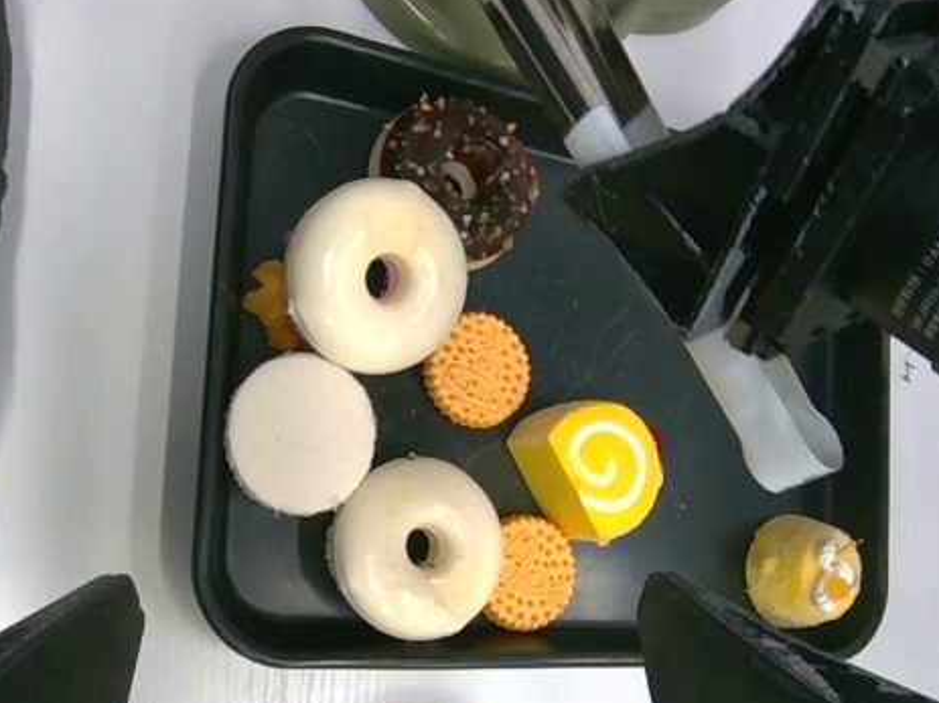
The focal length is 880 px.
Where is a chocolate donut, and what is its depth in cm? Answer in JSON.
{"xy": [447, 148], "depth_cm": 34.4}
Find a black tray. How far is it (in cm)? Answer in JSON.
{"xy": [323, 84], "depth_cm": 34.9}
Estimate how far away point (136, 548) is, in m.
0.319
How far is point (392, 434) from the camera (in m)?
0.358
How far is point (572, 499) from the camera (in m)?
0.357
